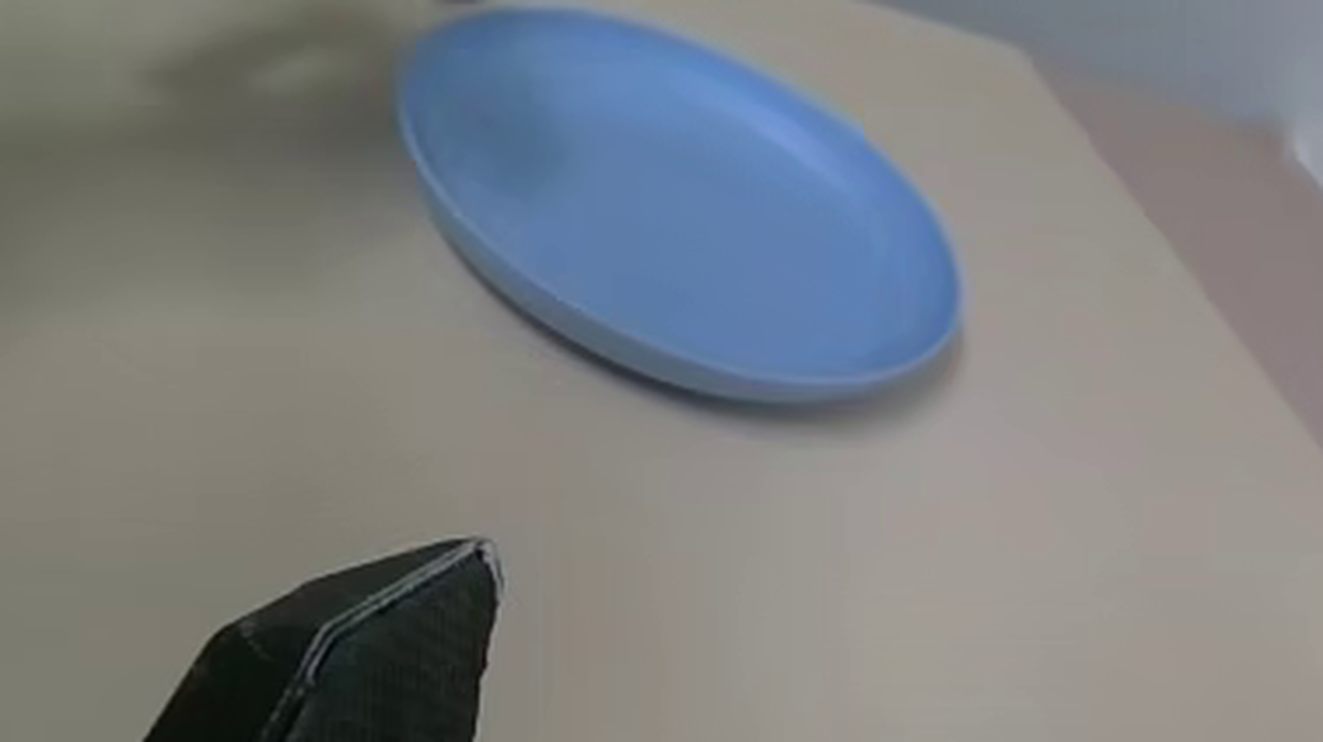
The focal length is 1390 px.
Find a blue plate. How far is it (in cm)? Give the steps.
Position in the image: (680, 215)
Edges: (403, 75), (942, 345)
Apparent size = sqrt((942 - 403)**2 + (345 - 75)**2) = 603 px
True size ~ 19.3 cm
Depth = focal length * true size / apparent size = 1390 * 19.3 / 603 = 44.5 cm
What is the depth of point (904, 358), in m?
0.450
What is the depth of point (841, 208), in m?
0.514
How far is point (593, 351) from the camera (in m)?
0.396
